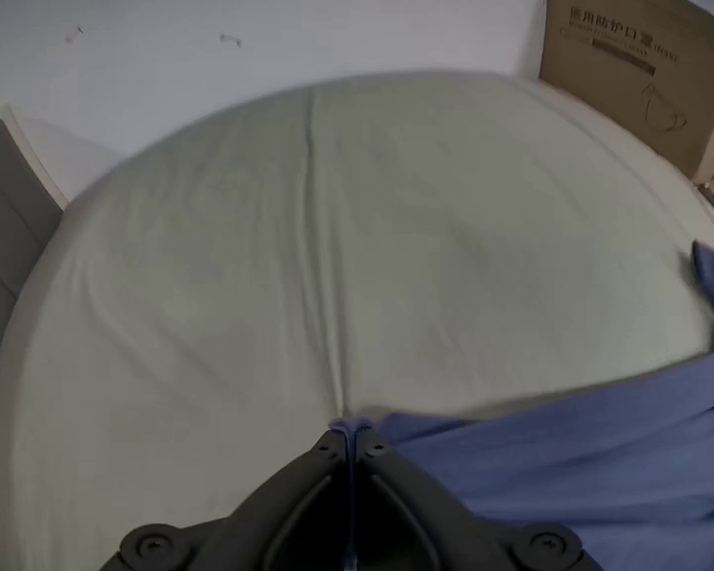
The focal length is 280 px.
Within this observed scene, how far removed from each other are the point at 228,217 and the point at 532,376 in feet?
0.996

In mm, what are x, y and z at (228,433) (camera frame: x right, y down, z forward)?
(-76, 86, 138)

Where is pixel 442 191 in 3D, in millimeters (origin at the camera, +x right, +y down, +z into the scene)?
(80, -90, 252)

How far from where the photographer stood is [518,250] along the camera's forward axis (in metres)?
0.198

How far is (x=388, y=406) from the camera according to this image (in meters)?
0.141

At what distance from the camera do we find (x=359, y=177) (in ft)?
0.928

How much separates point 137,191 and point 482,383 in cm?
62.9

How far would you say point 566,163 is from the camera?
28.2 cm

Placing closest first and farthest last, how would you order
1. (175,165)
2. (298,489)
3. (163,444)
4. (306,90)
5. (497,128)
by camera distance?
(298,489) → (163,444) → (497,128) → (175,165) → (306,90)

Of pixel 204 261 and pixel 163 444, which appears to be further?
pixel 204 261

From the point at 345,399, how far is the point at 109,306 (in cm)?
27.6

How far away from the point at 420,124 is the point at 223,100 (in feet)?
1.614

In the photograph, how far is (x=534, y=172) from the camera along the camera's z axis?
0.267 m

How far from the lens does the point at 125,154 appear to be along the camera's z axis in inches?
20.23

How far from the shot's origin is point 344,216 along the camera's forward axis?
0.800 feet

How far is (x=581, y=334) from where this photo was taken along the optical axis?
0.148m

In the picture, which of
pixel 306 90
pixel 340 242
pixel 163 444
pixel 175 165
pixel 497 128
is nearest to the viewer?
pixel 163 444

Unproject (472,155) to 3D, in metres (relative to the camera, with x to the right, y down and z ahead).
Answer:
(0.135, -0.156, 0.295)

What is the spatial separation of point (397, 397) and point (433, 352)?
34mm

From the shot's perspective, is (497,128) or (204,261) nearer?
(204,261)

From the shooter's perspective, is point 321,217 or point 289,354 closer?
point 289,354

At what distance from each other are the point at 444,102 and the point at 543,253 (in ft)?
1.315

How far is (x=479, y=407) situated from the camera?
134 millimetres
